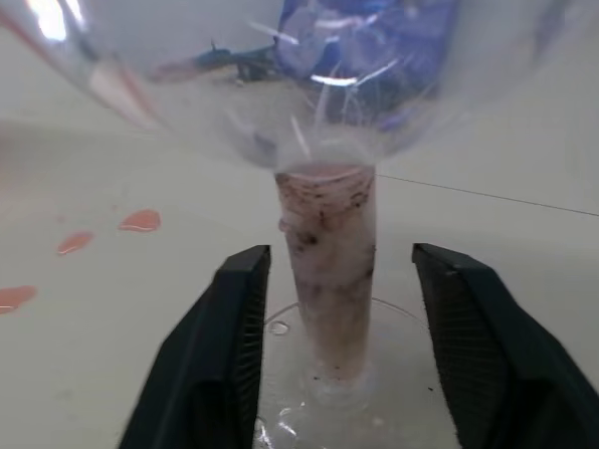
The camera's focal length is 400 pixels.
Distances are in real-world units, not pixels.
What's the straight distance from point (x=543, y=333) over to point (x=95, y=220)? approximately 8.6 inches
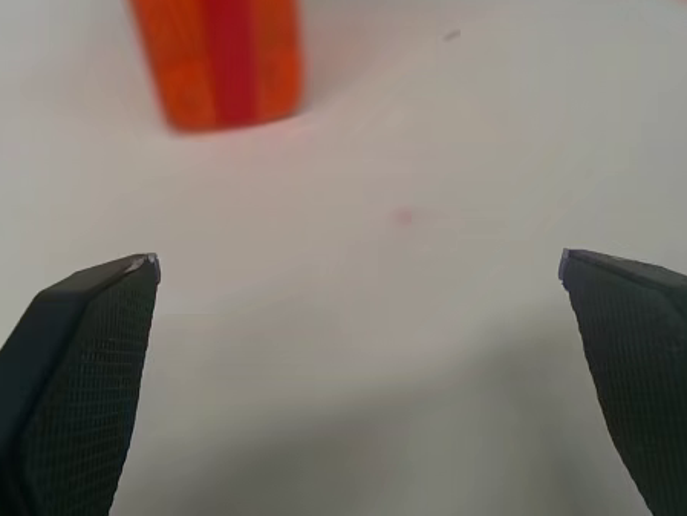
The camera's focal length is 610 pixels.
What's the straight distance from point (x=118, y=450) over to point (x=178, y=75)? approximately 4.6 inches
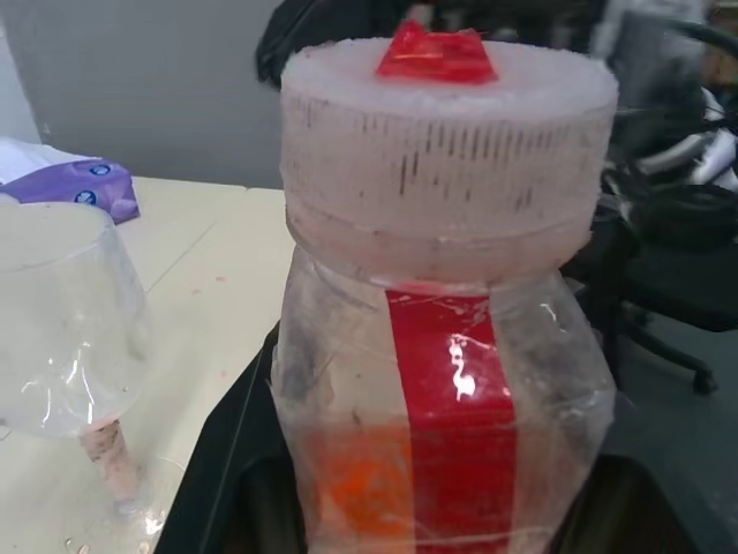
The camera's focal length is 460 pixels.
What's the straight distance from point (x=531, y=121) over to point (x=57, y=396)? approximately 8.0 inches
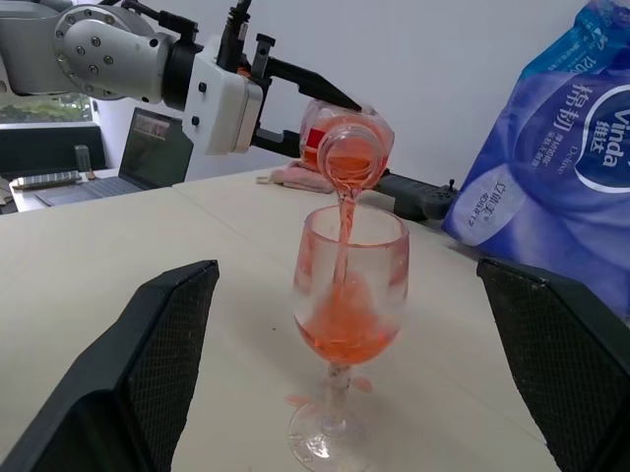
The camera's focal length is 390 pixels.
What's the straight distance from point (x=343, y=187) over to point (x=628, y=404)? approximately 8.3 inches
